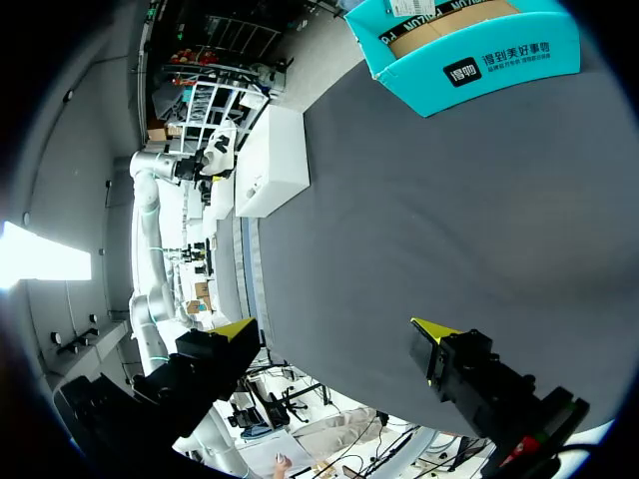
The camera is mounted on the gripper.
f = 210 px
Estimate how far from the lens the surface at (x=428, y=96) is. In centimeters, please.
Somewhere near 26.5 cm.
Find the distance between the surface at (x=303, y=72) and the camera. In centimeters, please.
Looks like 211.2 cm.
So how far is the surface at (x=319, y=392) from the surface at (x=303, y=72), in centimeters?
approx 409.8 cm
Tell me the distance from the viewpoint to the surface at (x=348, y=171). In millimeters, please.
Approximately 501 mm.
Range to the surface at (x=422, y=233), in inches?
Approximately 14.2 in.
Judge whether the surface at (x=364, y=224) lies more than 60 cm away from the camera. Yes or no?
no
